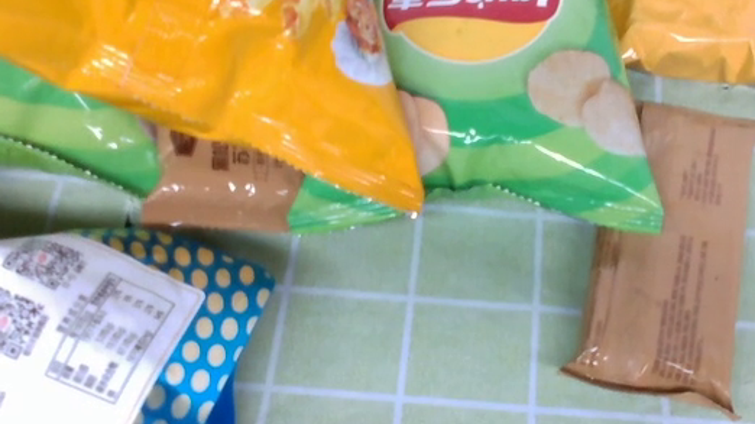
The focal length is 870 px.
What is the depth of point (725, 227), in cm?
33.5
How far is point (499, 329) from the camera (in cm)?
33.2
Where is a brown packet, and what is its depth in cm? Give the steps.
Pixel: (667, 261)
Edge pixels: (598, 234), (743, 269)
Apparent size = sqrt((743 - 598)**2 + (269 - 234)**2) = 149 px
Actual size ~ 5.5 cm
Distance = focal length * actual size / apparent size = 870 * 5.5 / 149 = 32.1 cm
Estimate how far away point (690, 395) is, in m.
0.310
